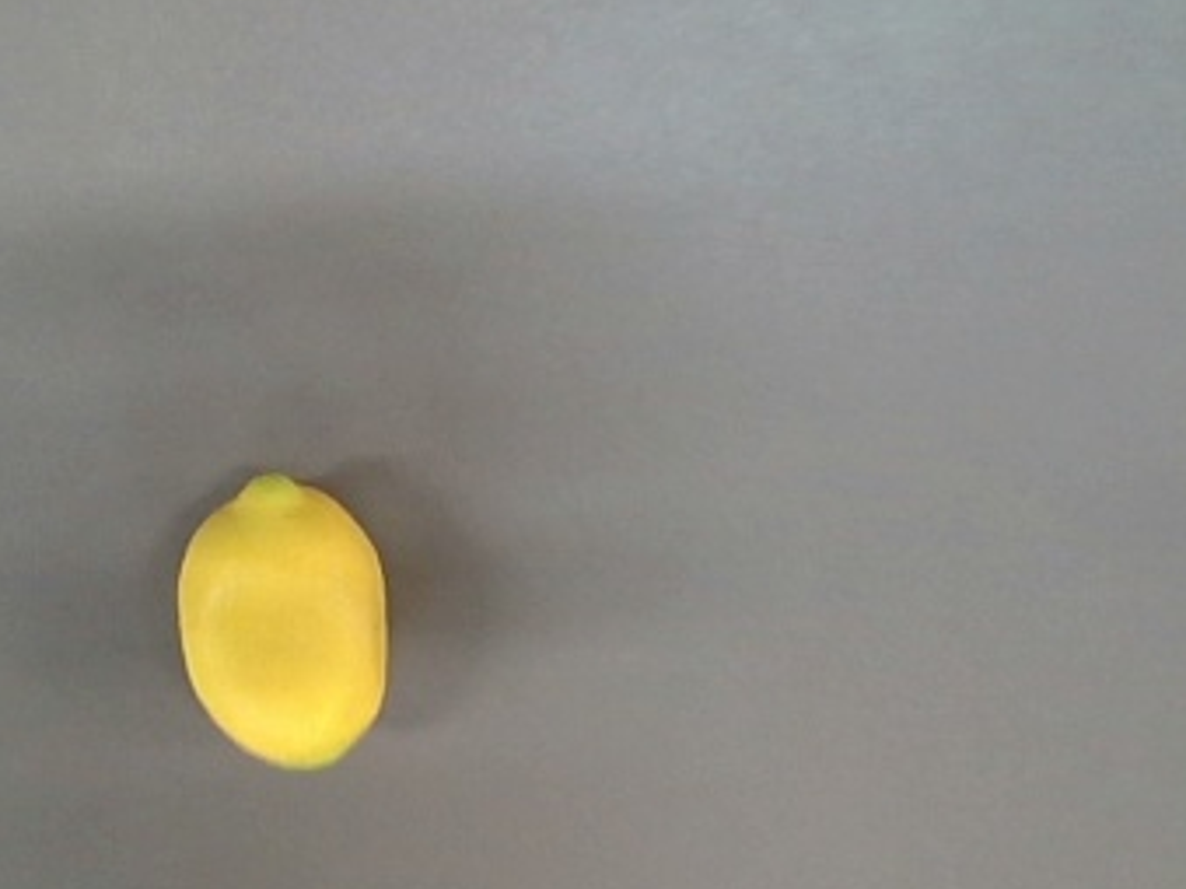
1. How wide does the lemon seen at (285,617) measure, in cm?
About 6.1 centimetres.
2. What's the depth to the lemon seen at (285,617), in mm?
About 394 millimetres.
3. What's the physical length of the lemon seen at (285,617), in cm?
About 8.8 centimetres.
